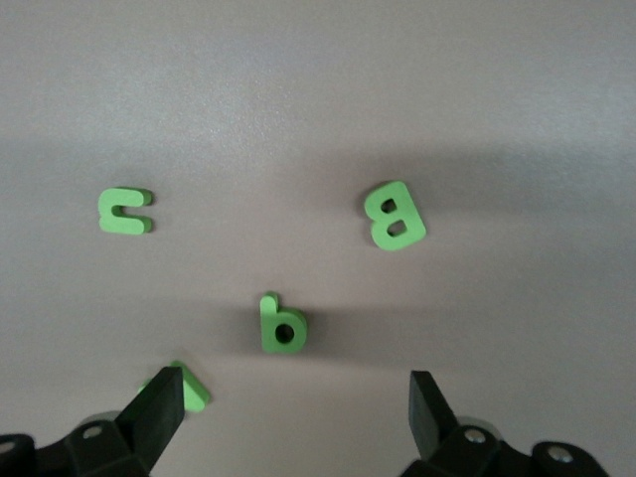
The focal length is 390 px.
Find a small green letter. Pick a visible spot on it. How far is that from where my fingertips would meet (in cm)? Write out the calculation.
Where the fingertips would meet: pixel (296, 388), depth ≈ 16.4 cm
Small green letter: pixel (398, 228), depth ≈ 19.4 cm
Forward = object depth - fingertip depth = 19.4 - 16.4 = 3.0 cm
Right of the fingertips ≈ 5.0 cm
Down from the fingertips ≈ -7.0 cm
Distance = √(forward² + right² + down²) = √(3.0² + 5.0² + (-7.0)²) = 9.1 cm
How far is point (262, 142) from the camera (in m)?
0.190
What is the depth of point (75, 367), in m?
0.227
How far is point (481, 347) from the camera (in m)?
0.209
